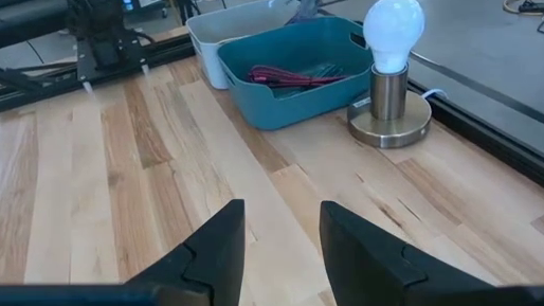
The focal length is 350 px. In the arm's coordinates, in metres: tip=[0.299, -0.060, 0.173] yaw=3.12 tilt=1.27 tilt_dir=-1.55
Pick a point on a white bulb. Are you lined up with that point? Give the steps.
White bulb: pixel (394, 19)
Going straight down, the gripper lands: below the picture
Error right in the picture ≈ 0.123 m
Error up in the picture ≈ 0.269 m
Picture right, in the arm's axes = (cos(yaw), sin(yaw)) = (cos(3.12), sin(3.12)) = (-1.000, 0.022)
Picture up, in the arm's axes = (-sin(yaw), cos(yaw)) = (-0.022, -1.000)
Move = error right · picture right + error up · picture up = 0.123 · (-1.000, 0.022) + 0.269 · (-0.022, -1.000) = (-0.129, -0.266) m
New position = tip + move = (0.299, -0.060) + (-0.129, -0.266) = (0.170, -0.326) m
Length of the move = √((-0.129)² + (-0.266)²) = 0.296 m
Lined up (within 0.02 m)? 0.296 ≥ 0.02, so no
